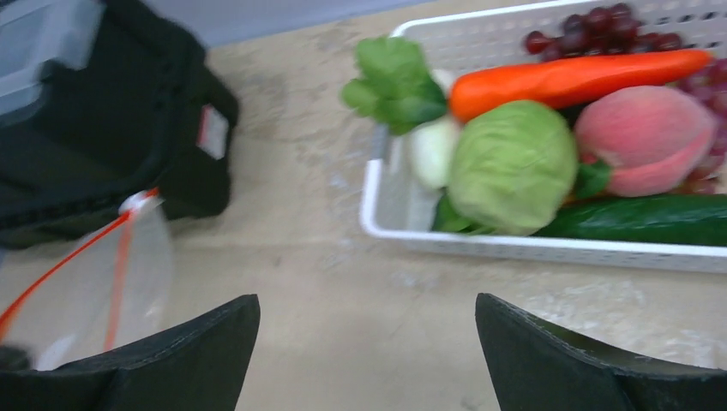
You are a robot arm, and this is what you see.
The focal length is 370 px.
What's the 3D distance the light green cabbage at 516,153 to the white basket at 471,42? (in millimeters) 164 millimeters
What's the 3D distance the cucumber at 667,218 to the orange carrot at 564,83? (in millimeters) 115 millimeters
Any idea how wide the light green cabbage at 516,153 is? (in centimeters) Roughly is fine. 8 centimeters
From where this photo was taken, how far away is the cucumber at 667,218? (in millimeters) 233 millimeters
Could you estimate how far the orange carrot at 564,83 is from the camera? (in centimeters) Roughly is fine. 27 centimeters
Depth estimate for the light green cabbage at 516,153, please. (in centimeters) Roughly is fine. 23 centimeters
